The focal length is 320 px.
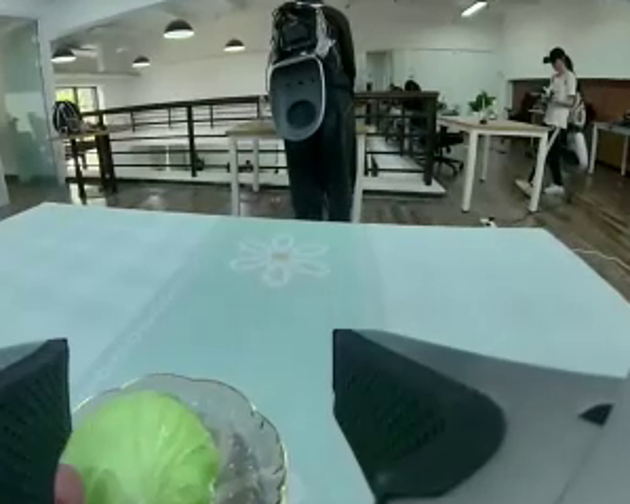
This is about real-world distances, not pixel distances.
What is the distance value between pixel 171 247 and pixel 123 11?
372.1 centimetres

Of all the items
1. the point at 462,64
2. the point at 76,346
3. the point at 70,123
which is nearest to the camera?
the point at 76,346

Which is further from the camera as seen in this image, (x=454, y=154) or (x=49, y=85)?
(x=454, y=154)

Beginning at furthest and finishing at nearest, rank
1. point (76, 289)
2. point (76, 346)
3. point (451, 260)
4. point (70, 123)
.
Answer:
1. point (70, 123)
2. point (451, 260)
3. point (76, 289)
4. point (76, 346)

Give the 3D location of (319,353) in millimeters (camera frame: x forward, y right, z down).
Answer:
(337, 7, 103)

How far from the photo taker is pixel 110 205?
8.908 ft

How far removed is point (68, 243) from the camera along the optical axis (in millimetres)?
472

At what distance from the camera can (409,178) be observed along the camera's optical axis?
11.815ft

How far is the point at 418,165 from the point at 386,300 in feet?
12.80

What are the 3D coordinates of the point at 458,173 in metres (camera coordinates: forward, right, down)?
(4.209, 1.893, -0.935)

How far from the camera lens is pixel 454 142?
4.25 meters

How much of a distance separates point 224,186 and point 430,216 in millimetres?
2112

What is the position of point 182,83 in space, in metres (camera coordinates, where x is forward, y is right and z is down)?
(4.331, -2.002, -2.719)

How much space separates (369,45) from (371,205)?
9.327 feet

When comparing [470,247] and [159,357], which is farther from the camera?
[470,247]

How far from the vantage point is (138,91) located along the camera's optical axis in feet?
14.30

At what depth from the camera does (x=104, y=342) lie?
294mm

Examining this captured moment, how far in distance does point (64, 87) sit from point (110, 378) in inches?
249.53

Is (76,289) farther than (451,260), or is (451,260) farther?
(451,260)

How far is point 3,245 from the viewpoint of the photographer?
42.3cm

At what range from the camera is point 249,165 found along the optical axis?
12.390 feet

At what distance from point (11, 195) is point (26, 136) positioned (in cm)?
97.2

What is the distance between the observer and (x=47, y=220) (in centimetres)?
55.6
